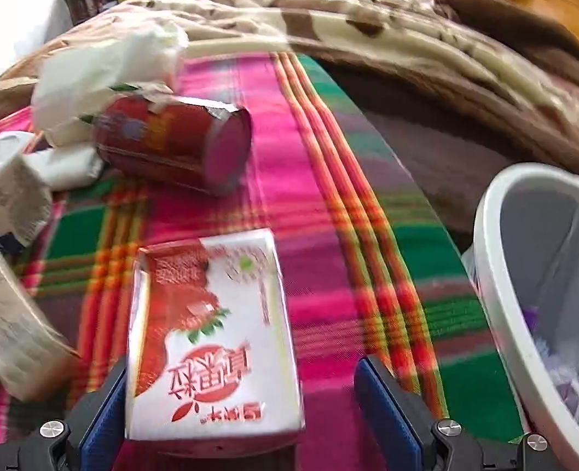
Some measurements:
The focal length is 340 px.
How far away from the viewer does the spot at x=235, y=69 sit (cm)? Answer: Approx. 31.6 cm
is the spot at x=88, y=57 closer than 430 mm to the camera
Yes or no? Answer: Yes
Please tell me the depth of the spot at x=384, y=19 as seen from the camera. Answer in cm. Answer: Approx. 59.3 cm
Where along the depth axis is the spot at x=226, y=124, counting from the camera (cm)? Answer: Approx. 15.7 cm
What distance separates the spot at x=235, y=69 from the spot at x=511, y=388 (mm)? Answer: Approx. 346 mm
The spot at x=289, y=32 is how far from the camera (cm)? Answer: Approx. 61.3 cm
